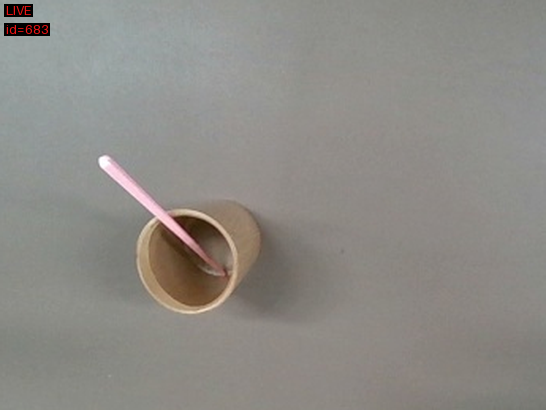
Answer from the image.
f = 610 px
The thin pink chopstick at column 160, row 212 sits 46.3cm from the camera.
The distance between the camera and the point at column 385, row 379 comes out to 59.4cm.
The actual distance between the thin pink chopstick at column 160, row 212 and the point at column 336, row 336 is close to 23.3cm.
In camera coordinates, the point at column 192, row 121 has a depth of 59.7cm.
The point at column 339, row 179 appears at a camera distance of 58.5cm.
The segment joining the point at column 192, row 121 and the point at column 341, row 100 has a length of 14.1cm.
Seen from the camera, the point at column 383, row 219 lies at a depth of 58.3cm.
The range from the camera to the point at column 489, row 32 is 55.8cm.
